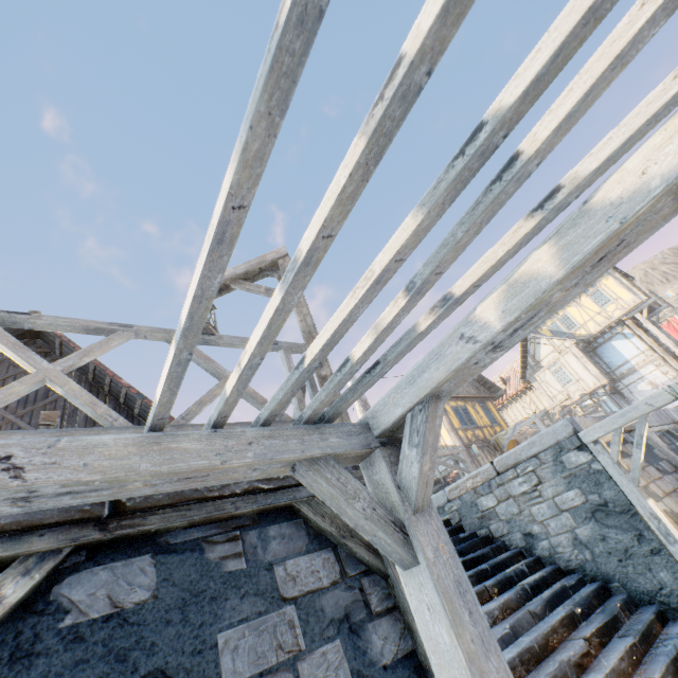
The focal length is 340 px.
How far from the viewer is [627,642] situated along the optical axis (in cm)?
395

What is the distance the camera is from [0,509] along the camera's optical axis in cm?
131

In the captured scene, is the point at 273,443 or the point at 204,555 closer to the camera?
the point at 273,443

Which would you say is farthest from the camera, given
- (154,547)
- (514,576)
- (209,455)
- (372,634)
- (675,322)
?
(675,322)

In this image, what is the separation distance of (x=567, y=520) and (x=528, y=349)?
23467 millimetres

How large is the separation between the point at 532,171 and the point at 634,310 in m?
27.6

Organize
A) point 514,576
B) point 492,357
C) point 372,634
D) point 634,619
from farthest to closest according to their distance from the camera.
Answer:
point 514,576 → point 634,619 → point 372,634 → point 492,357

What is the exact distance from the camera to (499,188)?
3.76 feet

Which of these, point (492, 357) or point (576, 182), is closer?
point (576, 182)

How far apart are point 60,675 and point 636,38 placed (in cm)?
312

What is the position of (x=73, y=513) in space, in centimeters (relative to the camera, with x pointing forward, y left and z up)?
(183, 143, -94)

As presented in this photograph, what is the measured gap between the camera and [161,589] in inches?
74.9

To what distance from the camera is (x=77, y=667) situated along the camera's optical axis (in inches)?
61.2

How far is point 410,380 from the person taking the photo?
2.08 metres

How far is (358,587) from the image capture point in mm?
2381

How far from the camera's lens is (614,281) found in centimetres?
2233

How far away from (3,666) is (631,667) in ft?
18.5

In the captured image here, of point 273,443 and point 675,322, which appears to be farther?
point 675,322

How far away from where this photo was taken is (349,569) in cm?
245

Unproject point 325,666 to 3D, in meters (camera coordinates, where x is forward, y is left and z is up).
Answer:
(1.95, 0.08, -1.89)

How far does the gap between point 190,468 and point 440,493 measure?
7.33 m

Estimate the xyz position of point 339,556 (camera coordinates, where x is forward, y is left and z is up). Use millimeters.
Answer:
(2494, -4, -1602)

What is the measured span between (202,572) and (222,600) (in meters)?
0.20
